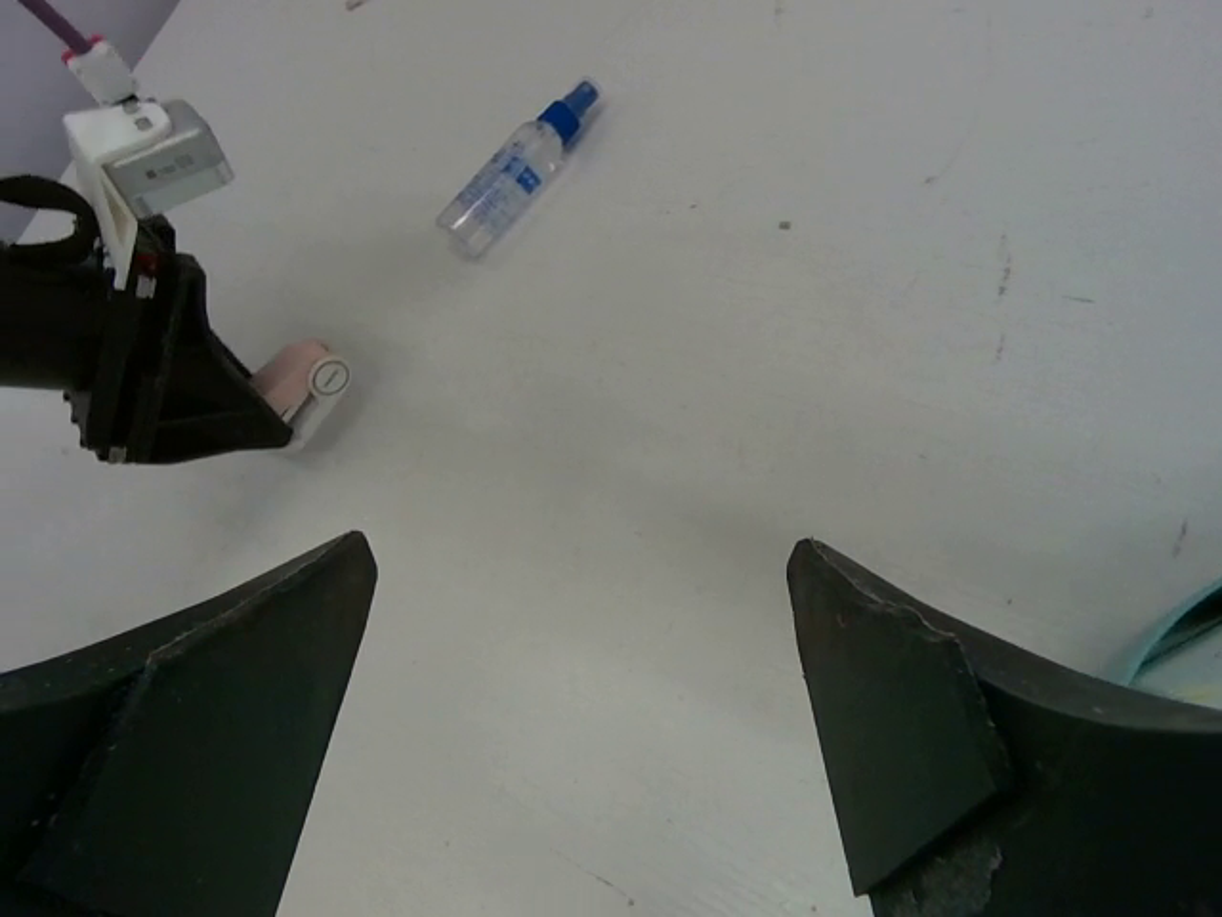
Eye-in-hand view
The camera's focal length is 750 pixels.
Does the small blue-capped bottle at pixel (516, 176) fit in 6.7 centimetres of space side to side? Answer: Yep
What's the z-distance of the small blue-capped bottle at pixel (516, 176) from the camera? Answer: 45.6 centimetres from the camera.
